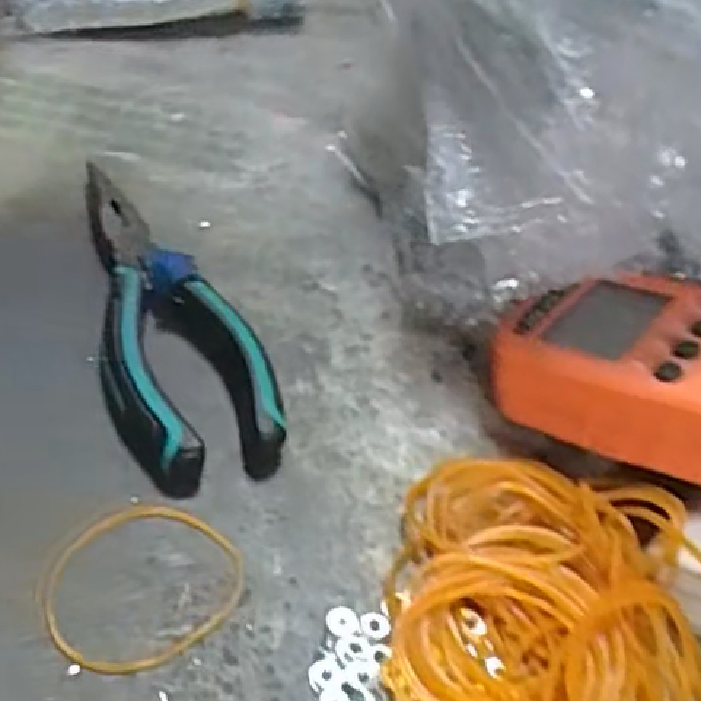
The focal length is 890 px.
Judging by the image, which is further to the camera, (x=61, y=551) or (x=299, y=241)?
(x=299, y=241)

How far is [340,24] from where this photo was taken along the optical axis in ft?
1.631

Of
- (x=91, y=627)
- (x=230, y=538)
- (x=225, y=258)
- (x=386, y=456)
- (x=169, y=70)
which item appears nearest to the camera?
(x=91, y=627)

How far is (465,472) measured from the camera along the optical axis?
0.294m

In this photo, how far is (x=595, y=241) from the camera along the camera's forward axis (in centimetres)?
31.8

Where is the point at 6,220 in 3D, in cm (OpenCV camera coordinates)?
(-14.0, -5.3, 35.3)

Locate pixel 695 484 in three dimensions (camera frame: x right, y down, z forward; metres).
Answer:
(0.108, 0.042, 0.288)

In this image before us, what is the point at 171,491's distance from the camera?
0.279 metres

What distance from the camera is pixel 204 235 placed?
372 millimetres

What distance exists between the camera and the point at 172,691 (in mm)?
240

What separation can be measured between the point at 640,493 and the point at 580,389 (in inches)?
1.44

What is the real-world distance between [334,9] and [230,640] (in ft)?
1.223

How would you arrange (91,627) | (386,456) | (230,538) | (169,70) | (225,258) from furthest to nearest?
(169,70) > (225,258) > (386,456) > (230,538) > (91,627)

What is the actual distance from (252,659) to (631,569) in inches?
4.49

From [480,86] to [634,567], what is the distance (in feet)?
0.543

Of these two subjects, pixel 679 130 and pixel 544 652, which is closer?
pixel 544 652

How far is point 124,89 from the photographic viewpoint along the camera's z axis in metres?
0.428

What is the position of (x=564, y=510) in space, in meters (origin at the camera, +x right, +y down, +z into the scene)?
(0.067, 0.051, 0.285)

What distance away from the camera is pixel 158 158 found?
405 millimetres

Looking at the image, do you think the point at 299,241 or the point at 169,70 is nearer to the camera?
the point at 299,241

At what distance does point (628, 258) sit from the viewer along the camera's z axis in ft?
1.077

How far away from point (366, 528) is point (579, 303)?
114 millimetres

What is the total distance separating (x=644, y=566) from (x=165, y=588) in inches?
5.64
